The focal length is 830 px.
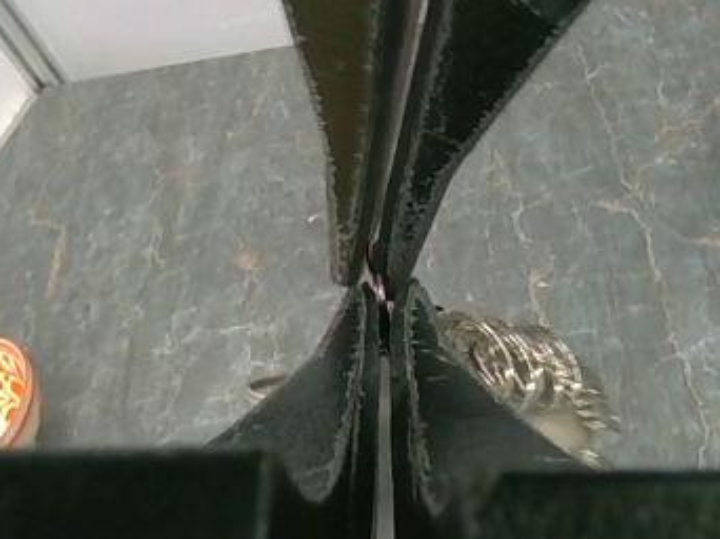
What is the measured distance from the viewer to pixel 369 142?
0.116 m

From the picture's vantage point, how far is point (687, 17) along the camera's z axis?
616mm

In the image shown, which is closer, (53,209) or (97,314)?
(97,314)

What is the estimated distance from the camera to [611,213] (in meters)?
0.518

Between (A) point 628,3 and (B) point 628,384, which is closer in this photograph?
(B) point 628,384

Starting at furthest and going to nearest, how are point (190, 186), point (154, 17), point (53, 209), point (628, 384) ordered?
point (154, 17), point (53, 209), point (190, 186), point (628, 384)

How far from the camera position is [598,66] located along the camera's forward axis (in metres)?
0.613

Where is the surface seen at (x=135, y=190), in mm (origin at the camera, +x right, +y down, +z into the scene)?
(-190, -68, 705)

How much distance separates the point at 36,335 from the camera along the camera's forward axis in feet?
2.056

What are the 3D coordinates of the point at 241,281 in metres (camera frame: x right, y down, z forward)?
(-0.084, 0.007, 0.591)

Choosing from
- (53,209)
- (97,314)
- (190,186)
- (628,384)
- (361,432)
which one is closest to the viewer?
(361,432)

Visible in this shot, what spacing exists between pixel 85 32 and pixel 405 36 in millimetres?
855

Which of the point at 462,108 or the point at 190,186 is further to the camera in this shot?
the point at 190,186

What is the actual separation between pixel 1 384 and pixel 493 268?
332 millimetres

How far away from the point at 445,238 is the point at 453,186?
0.161 feet

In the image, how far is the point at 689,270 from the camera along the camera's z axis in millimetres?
473

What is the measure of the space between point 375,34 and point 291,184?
0.547 m

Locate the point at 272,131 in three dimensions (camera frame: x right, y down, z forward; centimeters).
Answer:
(-7.3, -11.7, 69.4)

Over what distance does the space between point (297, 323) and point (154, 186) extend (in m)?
0.226

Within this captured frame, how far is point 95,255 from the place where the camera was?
66.4 centimetres

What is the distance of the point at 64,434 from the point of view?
553 mm

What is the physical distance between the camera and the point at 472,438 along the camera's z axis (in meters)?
0.084

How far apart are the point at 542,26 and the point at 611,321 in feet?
1.323
